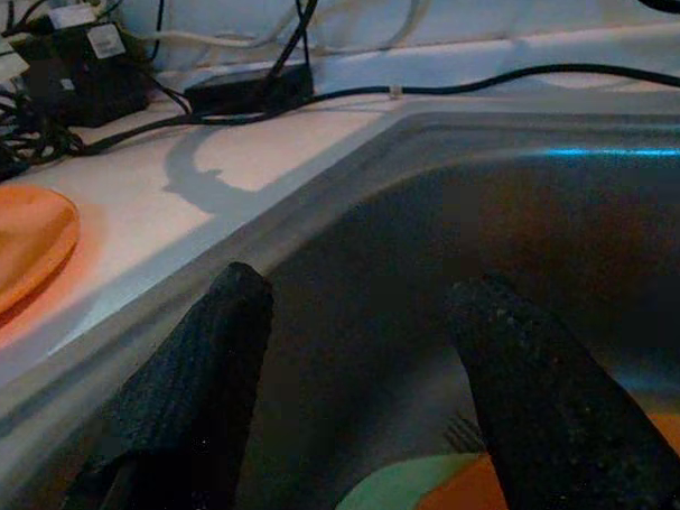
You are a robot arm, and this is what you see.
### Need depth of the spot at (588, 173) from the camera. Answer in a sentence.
From the viewpoint of this photo, the spot at (588, 173) is 25.6 cm away.

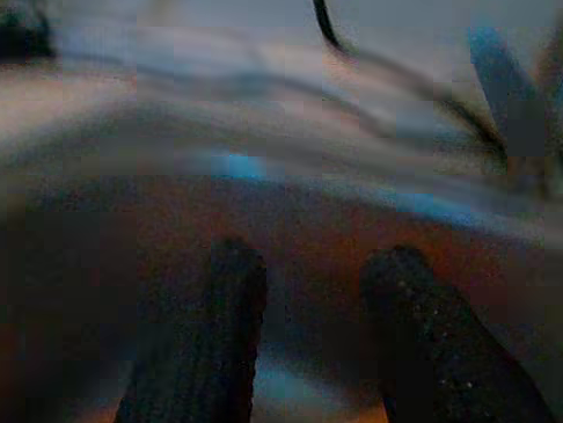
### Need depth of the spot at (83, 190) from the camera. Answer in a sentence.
From the viewpoint of this photo, the spot at (83, 190) is 26.0 cm away.

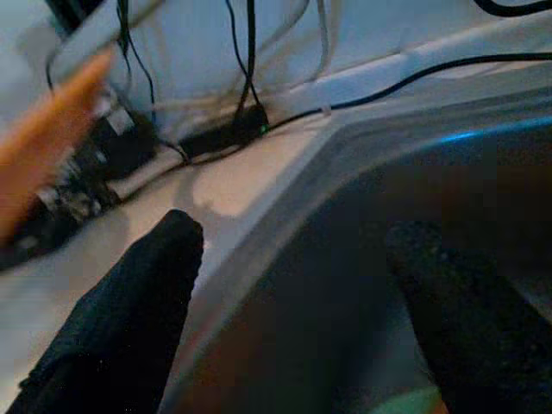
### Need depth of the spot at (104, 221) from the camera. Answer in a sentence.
From the viewpoint of this photo, the spot at (104, 221) is 46.9 cm away.

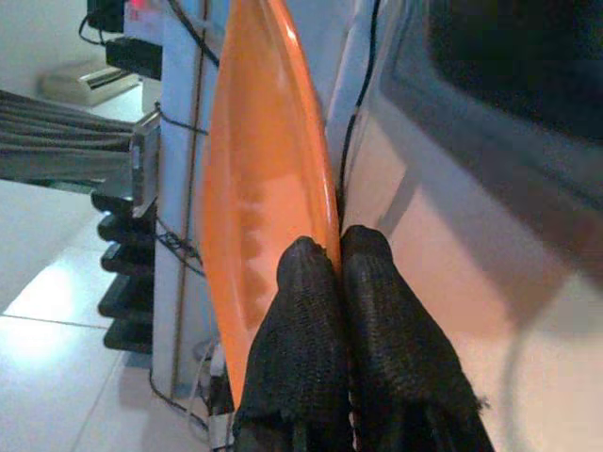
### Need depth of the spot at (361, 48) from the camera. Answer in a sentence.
From the viewpoint of this photo, the spot at (361, 48) is 43.3 cm away.

